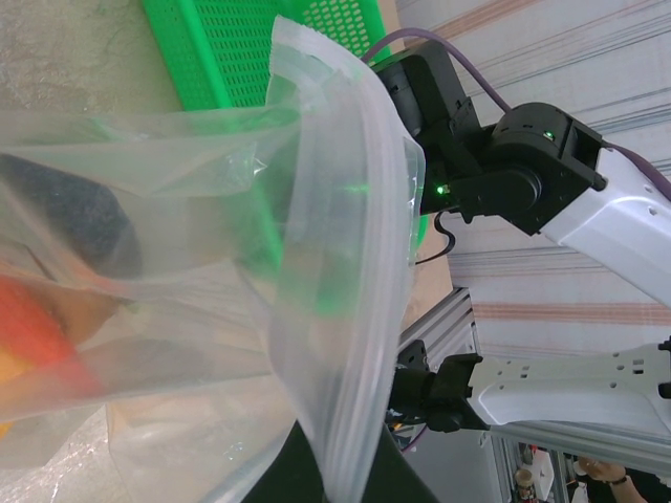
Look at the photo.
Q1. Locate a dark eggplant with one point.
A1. column 72, row 215

